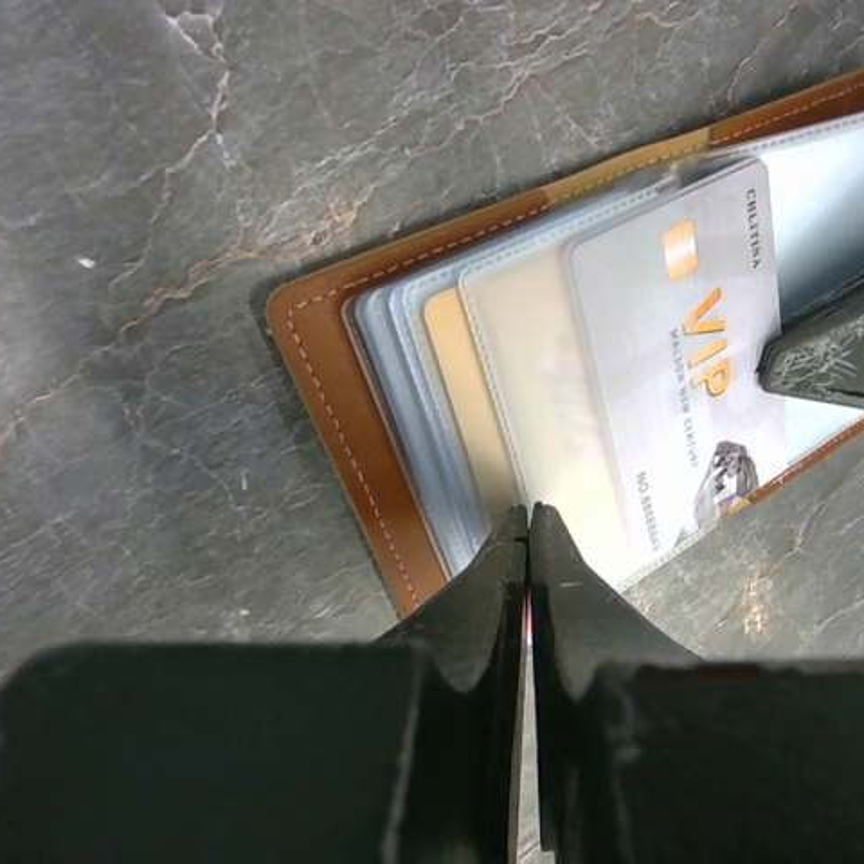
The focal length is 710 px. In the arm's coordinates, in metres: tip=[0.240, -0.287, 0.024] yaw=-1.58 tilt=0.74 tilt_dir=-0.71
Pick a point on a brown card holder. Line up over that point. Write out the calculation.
Brown card holder: at (306, 323)
Going straight down, the gripper lands at: (491, 500)
Offset right in the picture ≈ -0.039 m
Offset up in the picture ≈ 0.045 m
Picture right, in the arm's axes = (cos(yaw), sin(yaw)) = (cos(-1.58), sin(-1.58)) = (-0.009, -1.000)
Picture up, in the arm's axes = (-sin(yaw), cos(yaw)) = (1.000, -0.009)
Move = offset right · picture right + offset up · picture up = -0.039 · (-0.009, -1.000) + 0.045 · (1.000, -0.009) = (0.045, 0.039) m
Goal = tip + move = (0.240, -0.287) + (0.045, 0.039) = (0.285, -0.248) m
Distance to move = √(0.045² + 0.039²) = 0.060 m
Already lined up (within 0.02 m)? 0.060 ≥ 0.02, so no
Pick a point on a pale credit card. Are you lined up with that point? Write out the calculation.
Pale credit card: at (675, 287)
Going straight down, the gripper lands at: (491, 500)
Offset right in the picture ≈ 0.038 m
Offset up in the picture ≈ 0.047 m
Picture right, in the arm's axes = (cos(yaw), sin(yaw)) = (cos(-1.58), sin(-1.58)) = (-0.009, -1.000)
Picture up, in the arm's axes = (-sin(yaw), cos(yaw)) = (1.000, -0.009)
Move = offset right · picture right + offset up · picture up = 0.038 · (-0.009, -1.000) + 0.047 · (1.000, -0.009) = (0.047, -0.038) m
Goal = tip + move = (0.240, -0.287) + (0.047, -0.038) = (0.287, -0.325) m
Distance to move = √(0.047² + (-0.038)²) = 0.060 m
Lined up (within 0.02 m)? 0.060 ≥ 0.02, so no
